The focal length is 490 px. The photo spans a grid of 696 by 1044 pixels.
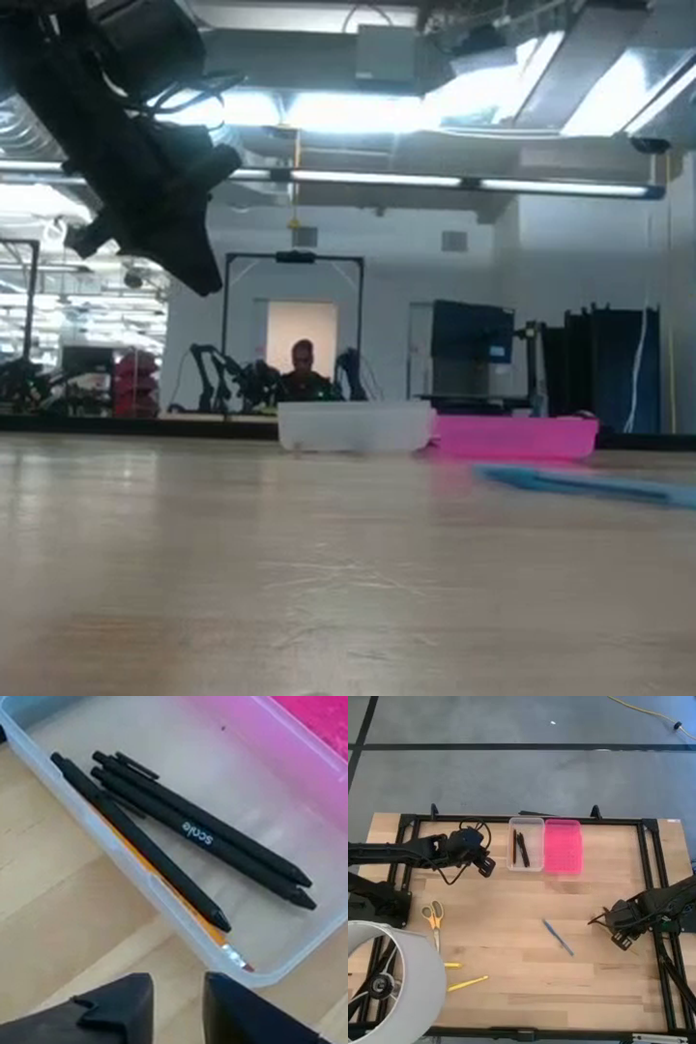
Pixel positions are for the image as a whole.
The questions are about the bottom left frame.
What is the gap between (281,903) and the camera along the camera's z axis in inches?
10.91

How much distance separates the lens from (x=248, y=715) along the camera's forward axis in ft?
1.069

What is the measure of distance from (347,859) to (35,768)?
0.614 feet

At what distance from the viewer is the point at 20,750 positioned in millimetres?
274

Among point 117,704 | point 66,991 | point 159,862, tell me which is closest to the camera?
point 66,991

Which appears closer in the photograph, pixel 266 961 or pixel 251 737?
pixel 266 961

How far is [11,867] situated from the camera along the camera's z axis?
0.258 m

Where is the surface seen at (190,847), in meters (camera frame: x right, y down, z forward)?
(0.008, -0.012, 0.284)

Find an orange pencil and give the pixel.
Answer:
[217, 941]

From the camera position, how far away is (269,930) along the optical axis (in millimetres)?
267

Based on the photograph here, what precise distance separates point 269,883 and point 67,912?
0.110 meters

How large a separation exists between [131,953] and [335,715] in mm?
227

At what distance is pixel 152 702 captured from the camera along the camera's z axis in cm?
33.3

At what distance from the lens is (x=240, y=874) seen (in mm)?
282

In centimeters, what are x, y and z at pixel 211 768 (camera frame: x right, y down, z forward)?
(2.2, -6.2, 31.5)

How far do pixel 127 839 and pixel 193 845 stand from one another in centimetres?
3.8

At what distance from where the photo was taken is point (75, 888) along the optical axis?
0.259 metres

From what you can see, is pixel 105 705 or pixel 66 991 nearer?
pixel 66 991
